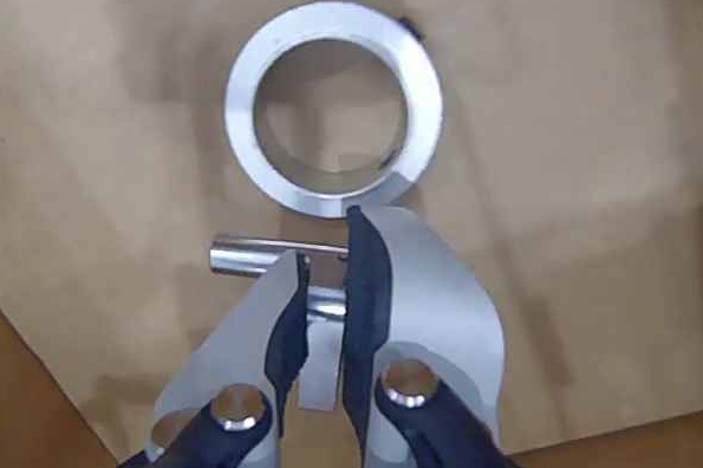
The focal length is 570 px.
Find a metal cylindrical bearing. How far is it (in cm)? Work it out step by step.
Pixel: (385, 37)
Endpoints: (229, 137), (437, 77)
Size in the image = sqrt((437 - 229)^2 + (137 - 77)^2) = 216 px
Actual size: about 4.9 cm
Depth = focal length * actual size / size in the image = 570 * 4.9 / 216 = 12.9 cm
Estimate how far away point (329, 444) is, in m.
0.19
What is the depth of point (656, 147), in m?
0.14
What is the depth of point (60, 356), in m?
0.19
